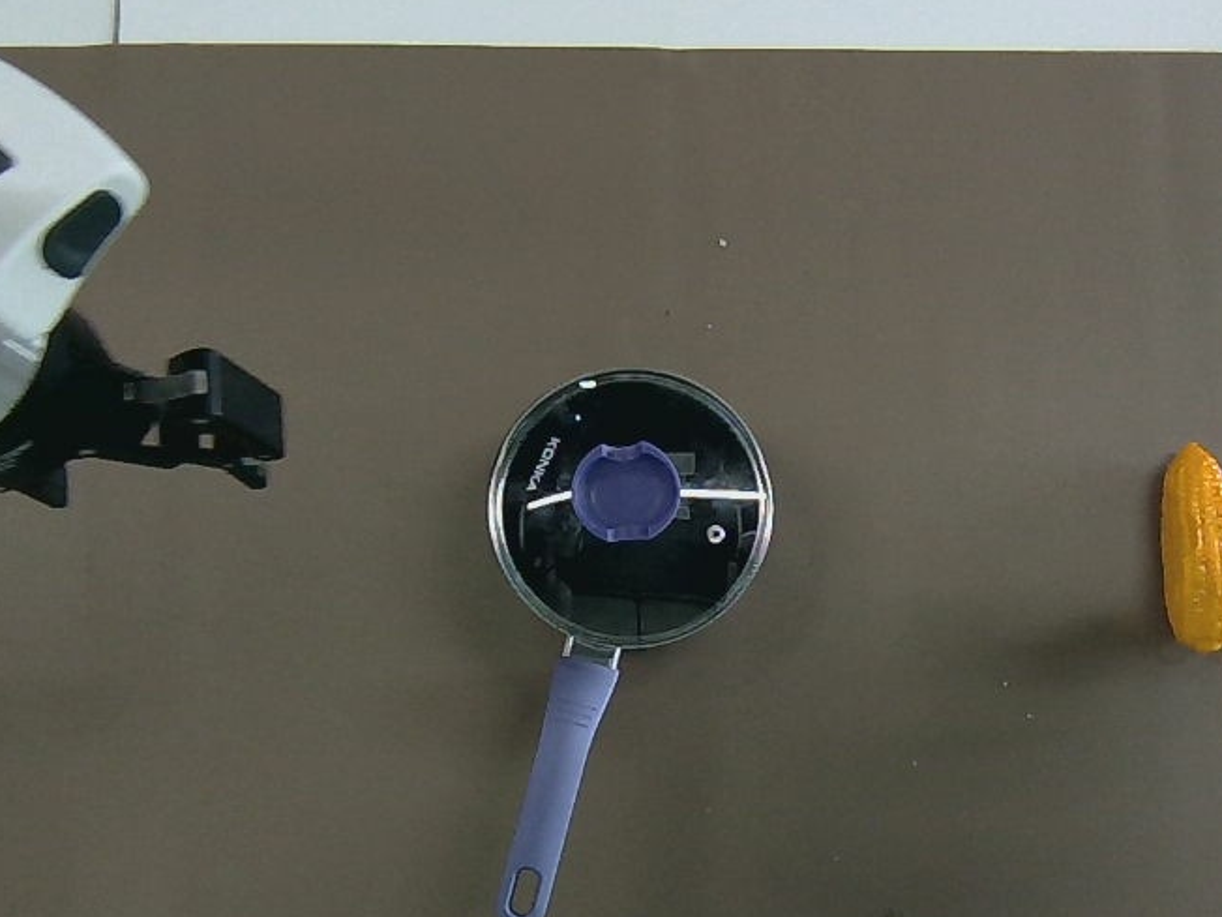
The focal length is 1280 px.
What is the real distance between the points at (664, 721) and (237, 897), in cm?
30.2
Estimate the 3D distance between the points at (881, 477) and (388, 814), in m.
0.398
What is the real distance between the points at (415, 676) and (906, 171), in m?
0.481
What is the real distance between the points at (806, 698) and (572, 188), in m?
0.384
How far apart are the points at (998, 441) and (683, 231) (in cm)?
25.9
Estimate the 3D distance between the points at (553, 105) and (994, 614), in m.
0.461
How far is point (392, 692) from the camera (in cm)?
84.9
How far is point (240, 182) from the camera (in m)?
0.888
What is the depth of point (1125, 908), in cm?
83.7
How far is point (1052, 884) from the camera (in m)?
0.839
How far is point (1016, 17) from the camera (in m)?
0.906
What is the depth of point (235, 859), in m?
0.839
